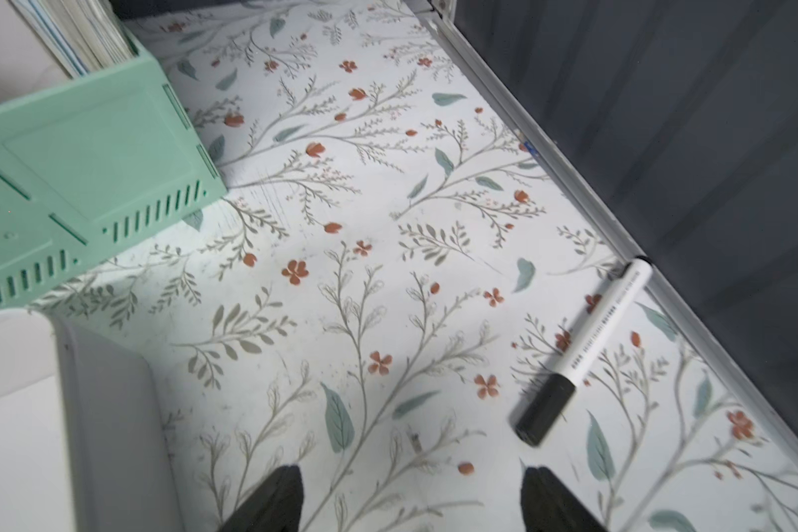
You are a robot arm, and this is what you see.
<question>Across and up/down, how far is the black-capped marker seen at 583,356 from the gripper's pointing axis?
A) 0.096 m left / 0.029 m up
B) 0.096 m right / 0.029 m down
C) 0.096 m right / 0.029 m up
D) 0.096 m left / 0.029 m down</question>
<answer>B</answer>
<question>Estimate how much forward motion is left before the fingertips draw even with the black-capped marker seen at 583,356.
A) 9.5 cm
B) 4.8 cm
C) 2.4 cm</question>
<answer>A</answer>
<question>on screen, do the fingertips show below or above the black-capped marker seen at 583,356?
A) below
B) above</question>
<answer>A</answer>
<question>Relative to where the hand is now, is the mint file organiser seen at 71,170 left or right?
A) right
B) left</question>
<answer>B</answer>
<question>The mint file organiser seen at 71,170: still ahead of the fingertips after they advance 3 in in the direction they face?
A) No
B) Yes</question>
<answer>B</answer>
